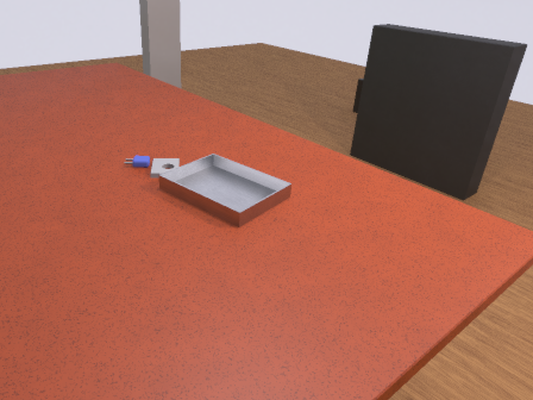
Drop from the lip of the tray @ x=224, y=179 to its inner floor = 2.7cm
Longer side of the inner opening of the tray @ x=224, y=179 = 20.7cm
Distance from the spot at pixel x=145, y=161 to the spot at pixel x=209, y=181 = 15.9cm
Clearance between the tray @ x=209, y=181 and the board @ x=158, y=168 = 0.9cm
